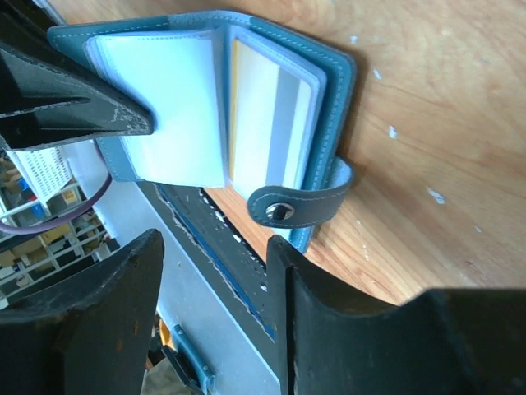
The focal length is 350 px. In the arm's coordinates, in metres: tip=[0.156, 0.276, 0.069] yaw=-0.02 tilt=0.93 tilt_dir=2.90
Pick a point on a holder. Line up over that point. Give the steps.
Holder: pixel (343, 74)
Going straight down, the gripper lands at: (306, 186)
Gap right in the picture ≈ 0.014 m
Gap up in the picture ≈ 0.062 m
Picture right, in the arm's axes = (cos(yaw), sin(yaw)) = (cos(-0.02), sin(-0.02)) = (1.000, -0.020)
Picture up, in the arm's axes = (-sin(yaw), cos(yaw)) = (0.020, 1.000)
Move = gap right · picture right + gap up · picture up = 0.014 · (1.000, -0.020) + 0.062 · (0.020, 1.000) = (0.015, 0.062) m
Target = tip + move = (0.156, 0.276) + (0.015, 0.062) = (0.171, 0.338) m
Distance to move = √(0.015² + 0.062²) = 0.064 m
Lined up already (within 0.02 m)? 0.064 ≥ 0.02, so no
